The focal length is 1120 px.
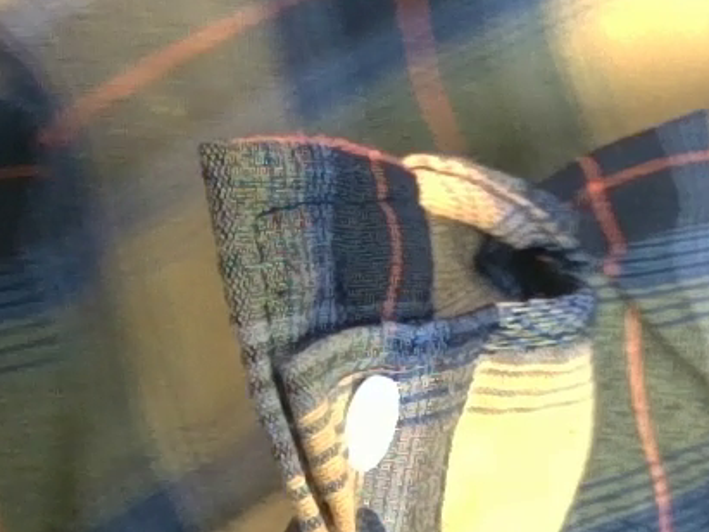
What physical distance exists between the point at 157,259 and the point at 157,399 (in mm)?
28

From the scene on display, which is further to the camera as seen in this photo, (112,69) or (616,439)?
(616,439)

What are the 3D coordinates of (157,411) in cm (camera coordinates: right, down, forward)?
(-4.0, 3.0, 22.6)

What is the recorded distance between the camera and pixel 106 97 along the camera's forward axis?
230 mm

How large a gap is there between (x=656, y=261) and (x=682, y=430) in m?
0.043

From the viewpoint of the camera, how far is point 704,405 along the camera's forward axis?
0.280 m

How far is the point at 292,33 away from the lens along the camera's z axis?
249 millimetres

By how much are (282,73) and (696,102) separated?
0.362 ft

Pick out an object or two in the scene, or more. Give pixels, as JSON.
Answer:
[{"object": "white button", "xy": [366, 418]}, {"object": "sleeve cuff", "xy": [364, 322]}]

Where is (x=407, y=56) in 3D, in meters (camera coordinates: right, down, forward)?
(0.012, -0.047, 0.264)

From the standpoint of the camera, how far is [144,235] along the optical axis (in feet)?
0.748

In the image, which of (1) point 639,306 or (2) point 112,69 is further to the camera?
(1) point 639,306

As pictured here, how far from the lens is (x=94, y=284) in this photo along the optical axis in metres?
0.217

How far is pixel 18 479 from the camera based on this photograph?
20.1cm

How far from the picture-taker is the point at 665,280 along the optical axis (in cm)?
27.2

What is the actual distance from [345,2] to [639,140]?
0.076 m

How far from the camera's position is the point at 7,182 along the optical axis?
0.197 m
